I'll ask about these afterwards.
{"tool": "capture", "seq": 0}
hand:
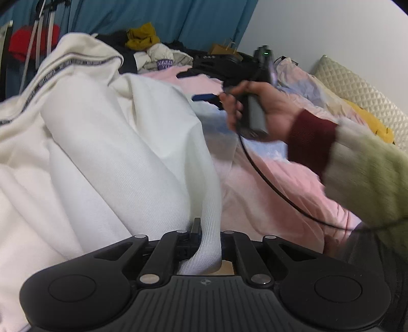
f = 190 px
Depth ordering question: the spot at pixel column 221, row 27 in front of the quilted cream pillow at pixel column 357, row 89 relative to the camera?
Nope
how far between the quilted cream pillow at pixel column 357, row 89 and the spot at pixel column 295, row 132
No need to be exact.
1.39 meters
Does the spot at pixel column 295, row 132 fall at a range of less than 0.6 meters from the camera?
Yep
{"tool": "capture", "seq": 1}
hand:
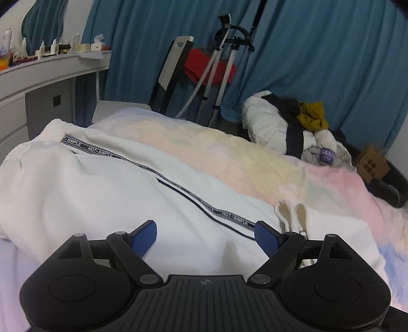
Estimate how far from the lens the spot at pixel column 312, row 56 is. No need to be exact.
1.14 meters
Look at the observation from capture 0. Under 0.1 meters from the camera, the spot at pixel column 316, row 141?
Nope
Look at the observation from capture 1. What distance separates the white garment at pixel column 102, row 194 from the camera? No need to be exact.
0.16 meters
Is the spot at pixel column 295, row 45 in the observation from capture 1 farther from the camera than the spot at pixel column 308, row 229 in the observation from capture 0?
Yep
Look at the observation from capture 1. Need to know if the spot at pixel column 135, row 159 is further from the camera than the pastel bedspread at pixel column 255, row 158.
Nope
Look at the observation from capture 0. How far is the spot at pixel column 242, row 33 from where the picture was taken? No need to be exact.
1.59 meters
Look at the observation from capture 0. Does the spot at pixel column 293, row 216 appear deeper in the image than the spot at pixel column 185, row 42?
Nope
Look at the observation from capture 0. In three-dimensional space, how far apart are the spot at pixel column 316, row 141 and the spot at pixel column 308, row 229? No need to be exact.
0.18 meters
